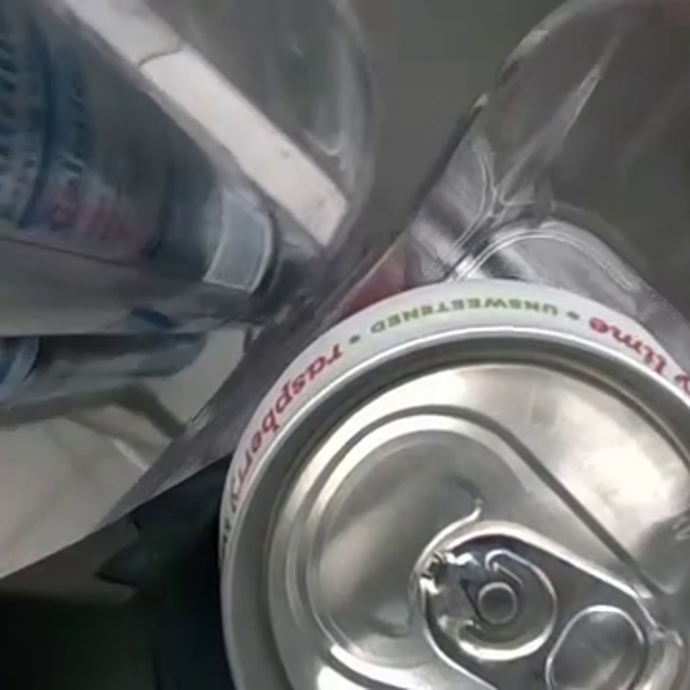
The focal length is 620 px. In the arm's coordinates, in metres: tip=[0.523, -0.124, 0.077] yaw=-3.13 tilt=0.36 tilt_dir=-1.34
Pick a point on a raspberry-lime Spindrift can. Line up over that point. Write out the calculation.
Raspberry-lime Spindrift can: at (493, 508)
Where the gripper would land: (467, 454)
Offset right in the picture ≈ 0.002 m
Offset up in the picture ≈ 0.003 m
Picture right, in the arm's axes = (cos(yaw), sin(yaw)) = (cos(-3.13), sin(-3.13)) = (-1.000, -0.012)
Picture up, in the arm's axes = (-sin(yaw), cos(yaw)) = (0.012, -1.000)
Move = offset right · picture right + offset up · picture up = 0.002 · (-1.000, -0.012) + 0.003 · (0.012, -1.000) = (-0.002, -0.003) m
New position = tip + move = (0.523, -0.124) + (-0.002, -0.003) = (0.521, -0.127) m
Distance to move = √((-0.002)² + (-0.003)²) = 0.004 m
Lined up before the move (within 0.02 m)? 0.004 < 0.02, so yes
